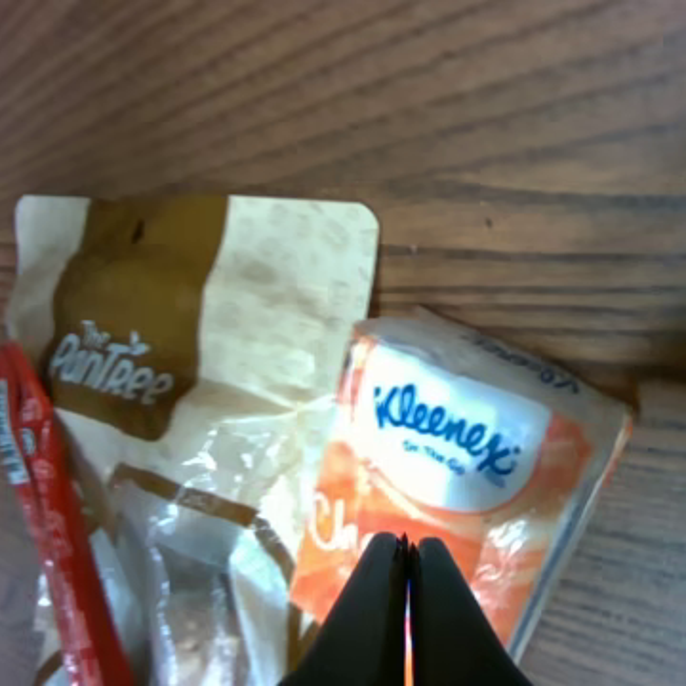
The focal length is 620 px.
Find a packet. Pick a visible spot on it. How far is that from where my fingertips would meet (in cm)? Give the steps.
Where the fingertips would meet: pixel (412, 567), depth ≈ 9.5 cm
Packet: pixel (477, 444), depth ≈ 10.6 cm
Ahead = object depth − fingertip depth = 10.6 − 9.5 = 1.1 cm
Right of the fingertips ≈ 1.1 cm
Down from the fingertips ≈ -1.7 cm
Total distance = √(ahead² + right² + down²) = √(1.1² + 1.1² + (-1.7)²) = 2.3 cm
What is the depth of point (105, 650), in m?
0.18
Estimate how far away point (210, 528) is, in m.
0.16
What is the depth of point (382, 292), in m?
0.14
